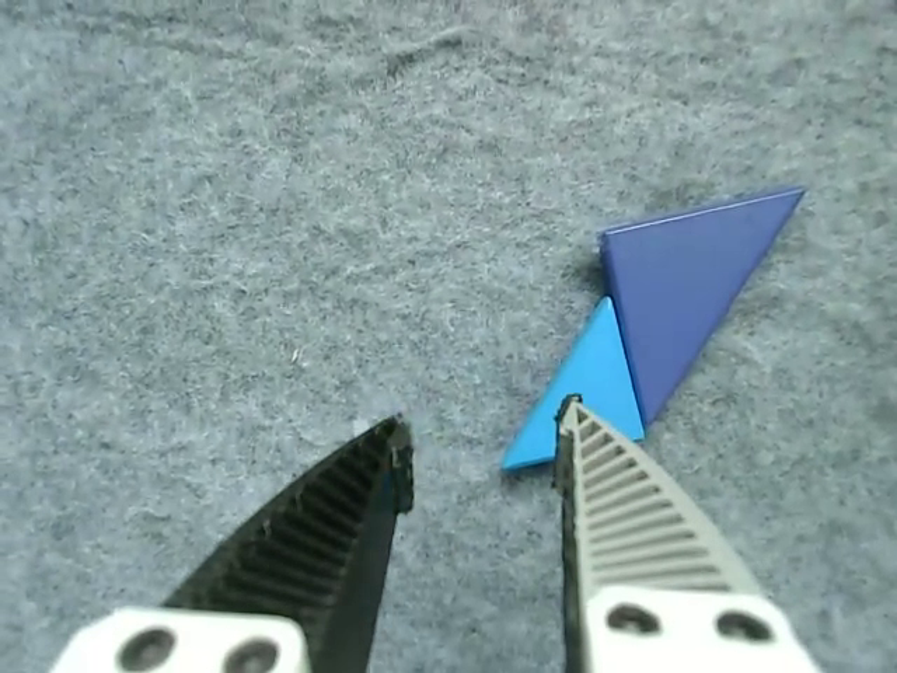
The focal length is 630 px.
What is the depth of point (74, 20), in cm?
16.7
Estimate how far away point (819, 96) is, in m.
0.152
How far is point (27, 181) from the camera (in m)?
0.168
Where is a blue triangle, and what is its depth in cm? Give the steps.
Pixel: (677, 269)
Opposite edges: (609, 230), (727, 310)
Size in the image = sqrt((727 - 609)^2 + (310 - 230)^2) = 143 px
True size ≈ 3.3 cm
Distance from the camera = focal length * true size / size in the image = 630 * 3.3 / 143 = 14.5 cm
